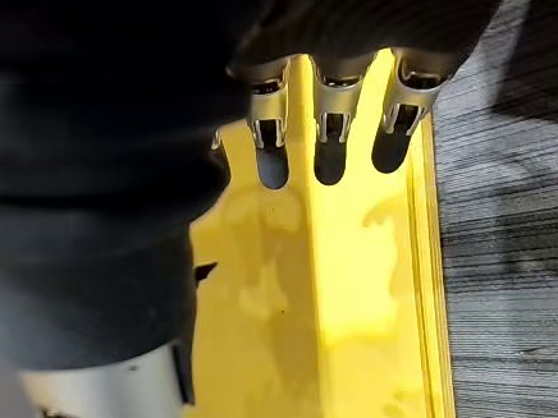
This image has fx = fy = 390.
Give the depth of the point at (264, 93) relative to the camera. Roughly is fine. Tell me briefly.
Answer: Close to 0.12m.
Could you estimate how far the point at (456, 339) is from the camera? Roughly is fine. Answer in a sentence.
Answer: The camera is 0.56m from the point at (456, 339).
Next: depth of the point at (466, 164) minus depth of the point at (397, 407). Roughly is fine. Tell me briefly.
Answer: Roughly 0.17m.
In this picture, how far from the camera is the point at (356, 96)? Roughly is fine. Answer in a sentence.
Answer: It's roughly 0.13m from the lens.
Order the point at (475, 101) and the point at (271, 72) by distance to the camera: which is closest? Answer in a sentence.
Answer: That's the point at (271, 72).
